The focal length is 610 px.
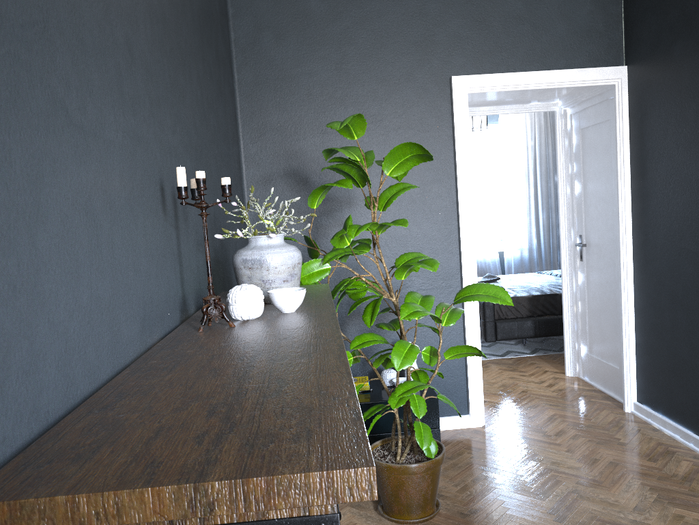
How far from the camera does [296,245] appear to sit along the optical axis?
3875mm

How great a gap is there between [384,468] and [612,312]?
243 centimetres

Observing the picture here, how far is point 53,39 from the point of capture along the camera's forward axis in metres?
1.05

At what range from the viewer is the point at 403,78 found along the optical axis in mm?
3826

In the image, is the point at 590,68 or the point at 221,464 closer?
the point at 221,464

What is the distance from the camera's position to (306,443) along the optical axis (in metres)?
0.75

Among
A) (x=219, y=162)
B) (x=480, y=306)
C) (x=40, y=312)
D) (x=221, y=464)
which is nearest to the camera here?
(x=221, y=464)

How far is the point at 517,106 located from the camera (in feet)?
15.7

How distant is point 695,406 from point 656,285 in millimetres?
744

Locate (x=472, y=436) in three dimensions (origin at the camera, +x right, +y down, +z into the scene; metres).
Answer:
(0.78, 1.05, 3.86)

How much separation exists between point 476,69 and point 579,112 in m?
1.25

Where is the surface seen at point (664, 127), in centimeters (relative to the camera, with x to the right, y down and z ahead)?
(183, -84, 352)

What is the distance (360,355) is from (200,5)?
73.5 inches

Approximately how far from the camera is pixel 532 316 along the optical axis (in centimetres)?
590

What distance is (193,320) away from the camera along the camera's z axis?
1818mm

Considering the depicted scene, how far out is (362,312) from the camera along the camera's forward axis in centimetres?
394

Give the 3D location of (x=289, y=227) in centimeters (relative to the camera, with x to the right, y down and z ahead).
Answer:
(-38, -28, 386)

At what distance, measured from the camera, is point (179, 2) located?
221 cm

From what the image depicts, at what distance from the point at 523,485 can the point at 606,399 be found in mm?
1586

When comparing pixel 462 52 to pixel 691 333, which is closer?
pixel 691 333

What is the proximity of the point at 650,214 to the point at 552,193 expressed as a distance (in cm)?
495

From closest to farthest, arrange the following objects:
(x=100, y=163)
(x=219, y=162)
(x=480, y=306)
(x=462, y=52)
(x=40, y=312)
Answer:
(x=40, y=312) < (x=100, y=163) < (x=219, y=162) < (x=462, y=52) < (x=480, y=306)
